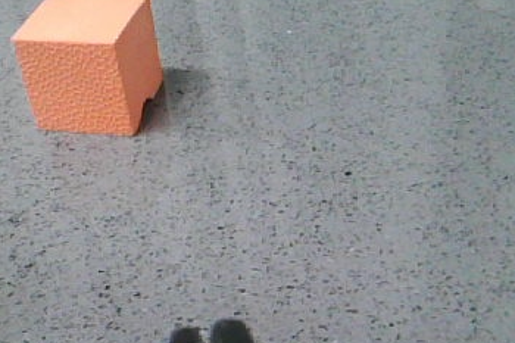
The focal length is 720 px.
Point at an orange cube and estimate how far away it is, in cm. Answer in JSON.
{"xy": [87, 44], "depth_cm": 37.7}
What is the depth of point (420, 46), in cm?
45.8
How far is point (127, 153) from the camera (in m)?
0.398
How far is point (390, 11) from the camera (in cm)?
49.9
